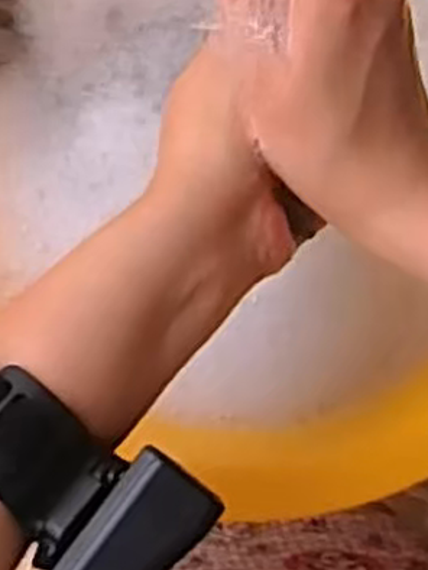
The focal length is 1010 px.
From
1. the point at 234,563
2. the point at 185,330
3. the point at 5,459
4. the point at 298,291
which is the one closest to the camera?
the point at 5,459

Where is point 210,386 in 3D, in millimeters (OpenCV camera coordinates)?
(-2, 51, 516)

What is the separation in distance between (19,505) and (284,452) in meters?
0.218

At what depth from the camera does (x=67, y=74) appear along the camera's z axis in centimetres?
51.7

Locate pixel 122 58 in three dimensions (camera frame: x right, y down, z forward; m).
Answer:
(-0.047, -0.117, 0.519)

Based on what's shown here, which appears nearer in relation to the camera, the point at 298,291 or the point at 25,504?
the point at 25,504

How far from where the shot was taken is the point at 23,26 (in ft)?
1.638

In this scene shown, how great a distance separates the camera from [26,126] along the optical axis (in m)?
0.509

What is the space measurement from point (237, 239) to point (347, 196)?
4.3 centimetres

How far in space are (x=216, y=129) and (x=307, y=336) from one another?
0.577 feet

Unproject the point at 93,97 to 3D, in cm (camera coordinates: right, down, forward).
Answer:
(-6.2, -9.6, 51.7)

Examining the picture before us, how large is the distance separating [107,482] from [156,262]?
75 mm

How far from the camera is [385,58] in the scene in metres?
0.355

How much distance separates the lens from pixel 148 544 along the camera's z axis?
33.8 cm

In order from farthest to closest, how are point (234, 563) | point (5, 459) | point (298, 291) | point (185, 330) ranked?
point (234, 563), point (298, 291), point (185, 330), point (5, 459)

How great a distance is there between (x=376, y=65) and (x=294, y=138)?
3.8 centimetres

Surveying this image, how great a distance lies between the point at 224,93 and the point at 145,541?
16.4 centimetres

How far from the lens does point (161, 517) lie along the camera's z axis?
338 mm

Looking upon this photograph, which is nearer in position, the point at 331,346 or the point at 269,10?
the point at 269,10

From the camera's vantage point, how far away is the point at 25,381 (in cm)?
33.4

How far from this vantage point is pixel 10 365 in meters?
0.339

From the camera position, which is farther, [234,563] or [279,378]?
[234,563]

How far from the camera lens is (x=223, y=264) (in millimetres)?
369
